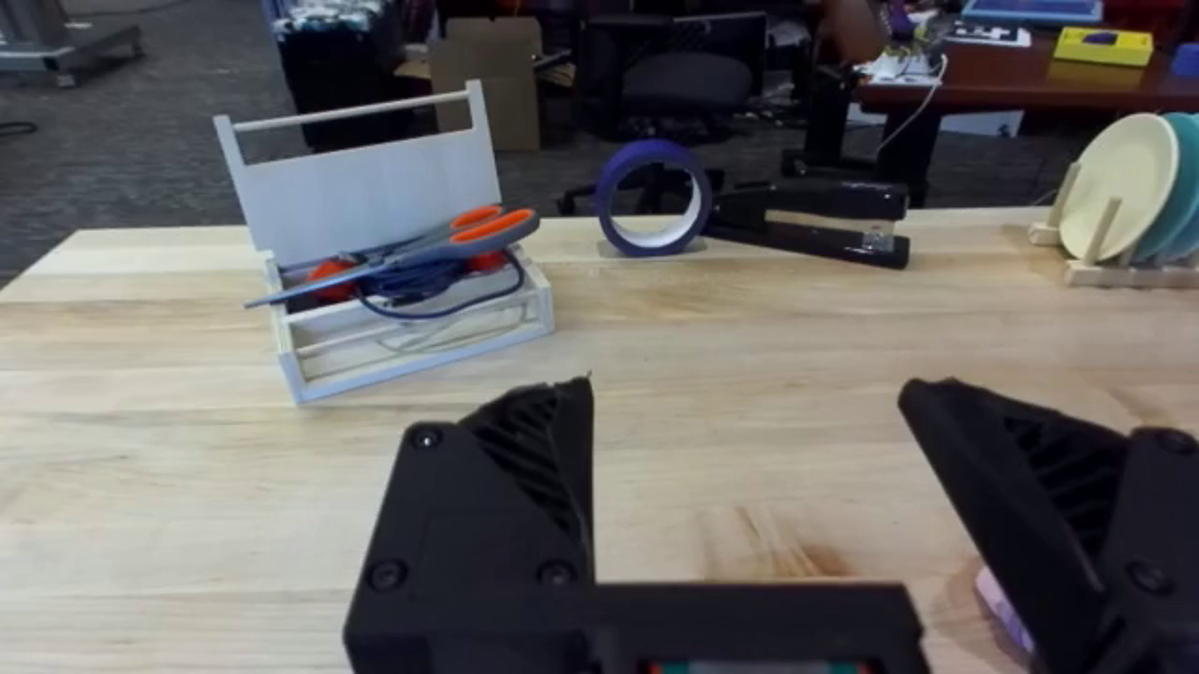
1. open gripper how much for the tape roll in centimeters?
~9.6 cm.
